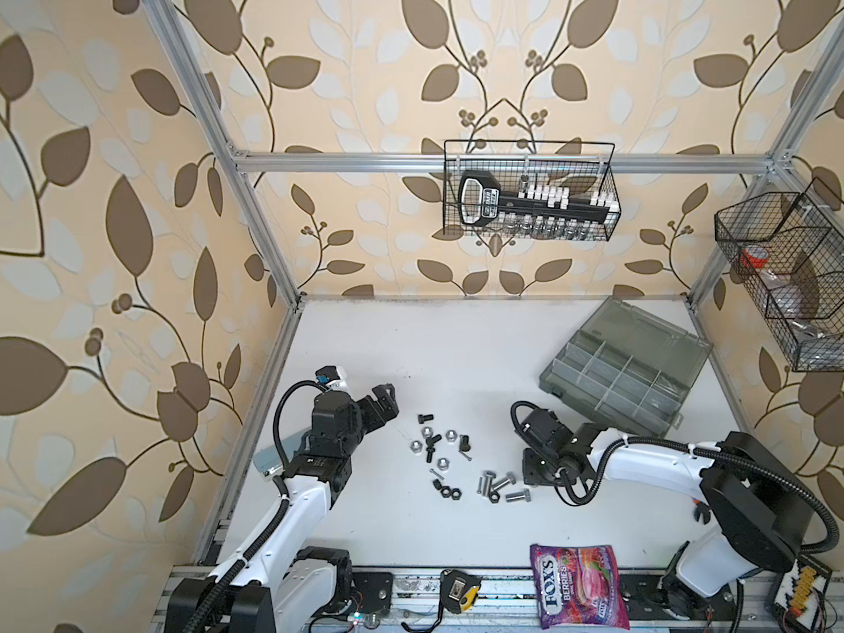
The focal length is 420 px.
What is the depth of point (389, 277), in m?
1.213
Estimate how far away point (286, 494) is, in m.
0.560
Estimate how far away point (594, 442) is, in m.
0.632
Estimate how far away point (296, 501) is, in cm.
54.7
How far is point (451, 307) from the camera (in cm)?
121.7
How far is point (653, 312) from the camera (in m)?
1.182
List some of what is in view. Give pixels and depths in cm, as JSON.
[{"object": "black hex nut pair", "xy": [446, 492], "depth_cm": 87.9}, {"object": "grey plastic organizer box", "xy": [628, 367], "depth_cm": 105.9}]
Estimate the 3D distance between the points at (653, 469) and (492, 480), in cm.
41.3
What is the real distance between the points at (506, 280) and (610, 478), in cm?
71.6
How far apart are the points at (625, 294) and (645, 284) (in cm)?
6.3
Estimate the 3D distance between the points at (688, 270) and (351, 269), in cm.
94.7
